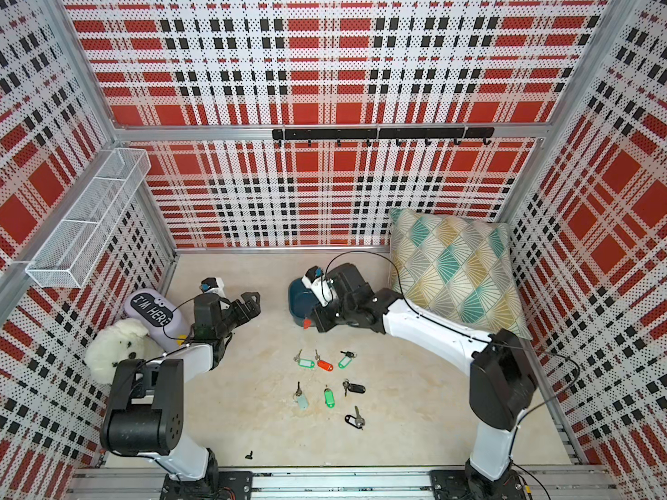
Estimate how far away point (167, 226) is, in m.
1.202
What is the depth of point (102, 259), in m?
0.886
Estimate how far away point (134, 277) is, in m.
1.050
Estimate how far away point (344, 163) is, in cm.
102.2
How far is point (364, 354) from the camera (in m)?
0.965
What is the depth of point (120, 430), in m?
0.454
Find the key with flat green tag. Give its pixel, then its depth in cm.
(308, 363), 94.8 cm
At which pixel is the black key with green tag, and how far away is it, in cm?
(345, 361), 95.4 cm
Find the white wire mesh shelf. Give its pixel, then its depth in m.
(69, 255), 0.701 m
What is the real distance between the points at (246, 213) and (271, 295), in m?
0.308
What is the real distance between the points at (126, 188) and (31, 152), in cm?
17.7
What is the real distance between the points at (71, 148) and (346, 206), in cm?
77.7
